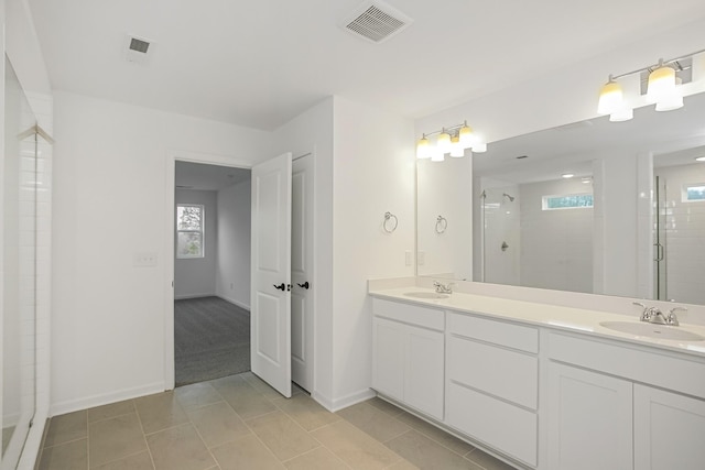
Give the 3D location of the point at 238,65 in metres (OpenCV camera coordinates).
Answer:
(-0.73, -1.08, 2.33)

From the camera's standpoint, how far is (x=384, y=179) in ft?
10.2

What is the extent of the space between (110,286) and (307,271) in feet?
5.13

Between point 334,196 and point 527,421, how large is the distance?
1882 mm

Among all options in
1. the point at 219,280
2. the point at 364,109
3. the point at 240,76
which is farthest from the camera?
the point at 219,280

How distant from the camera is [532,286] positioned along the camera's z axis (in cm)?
252

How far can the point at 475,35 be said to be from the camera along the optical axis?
2.00m

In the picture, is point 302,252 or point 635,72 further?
point 302,252

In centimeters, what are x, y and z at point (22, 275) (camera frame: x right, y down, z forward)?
(-190, 23, 210)

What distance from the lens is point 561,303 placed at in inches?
92.6

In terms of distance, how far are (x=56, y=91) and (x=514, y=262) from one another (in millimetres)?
3589

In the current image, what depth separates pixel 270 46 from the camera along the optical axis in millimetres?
2102

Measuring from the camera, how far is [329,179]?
9.29 ft

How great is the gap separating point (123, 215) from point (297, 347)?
1825 millimetres

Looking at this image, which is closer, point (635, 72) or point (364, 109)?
point (635, 72)

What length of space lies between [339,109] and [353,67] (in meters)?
0.50

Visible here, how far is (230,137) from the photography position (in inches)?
138

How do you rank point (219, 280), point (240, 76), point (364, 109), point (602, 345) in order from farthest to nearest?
1. point (219, 280)
2. point (364, 109)
3. point (240, 76)
4. point (602, 345)

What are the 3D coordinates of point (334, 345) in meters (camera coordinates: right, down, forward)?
(-0.14, 0.85, 2.81)

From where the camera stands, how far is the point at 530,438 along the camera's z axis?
76.4 inches

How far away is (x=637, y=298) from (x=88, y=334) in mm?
3735

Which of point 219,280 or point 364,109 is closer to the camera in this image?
point 364,109

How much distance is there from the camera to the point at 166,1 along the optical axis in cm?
171
